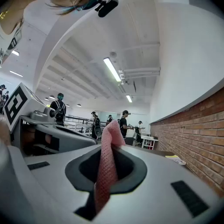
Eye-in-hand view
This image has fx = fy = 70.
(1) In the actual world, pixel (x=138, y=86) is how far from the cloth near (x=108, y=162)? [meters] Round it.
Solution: Roughly 4.0 meters in a straight line.
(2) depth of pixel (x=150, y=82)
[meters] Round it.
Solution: It's about 2.8 meters away.
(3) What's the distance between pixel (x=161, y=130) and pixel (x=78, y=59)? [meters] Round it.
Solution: roughly 4.2 meters
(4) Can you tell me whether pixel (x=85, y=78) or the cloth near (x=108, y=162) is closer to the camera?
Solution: The closer one is the cloth near (x=108, y=162).
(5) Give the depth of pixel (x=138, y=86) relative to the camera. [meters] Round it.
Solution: The camera is 3.4 meters from pixel (x=138, y=86).
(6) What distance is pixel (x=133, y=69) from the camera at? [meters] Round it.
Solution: The camera is 1.8 meters from pixel (x=133, y=69).
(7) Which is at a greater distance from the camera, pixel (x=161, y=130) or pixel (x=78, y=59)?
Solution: Pixel (x=78, y=59) sits farther back.
